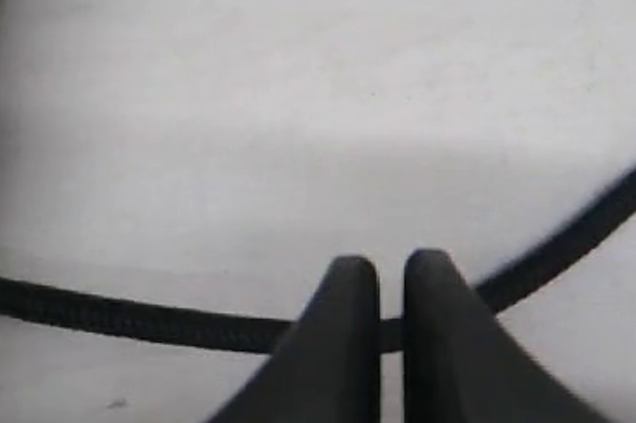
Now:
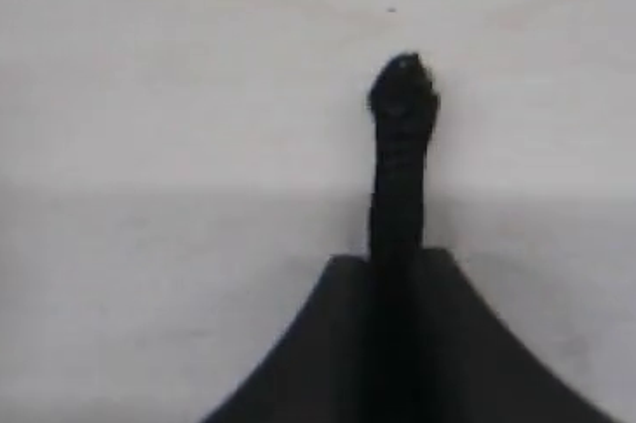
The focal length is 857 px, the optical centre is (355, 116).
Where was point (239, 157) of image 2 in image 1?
out of view
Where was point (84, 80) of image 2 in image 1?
out of view
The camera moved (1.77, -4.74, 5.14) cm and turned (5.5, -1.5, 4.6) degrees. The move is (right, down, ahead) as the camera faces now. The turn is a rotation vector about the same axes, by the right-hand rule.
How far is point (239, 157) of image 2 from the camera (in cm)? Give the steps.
Same point in image 1: out of view, so can't triangulate
Depth ≈ 14.2 cm
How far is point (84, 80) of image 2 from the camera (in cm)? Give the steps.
Same point in image 1: out of view, so can't triangulate
Depth ≈ 14.7 cm
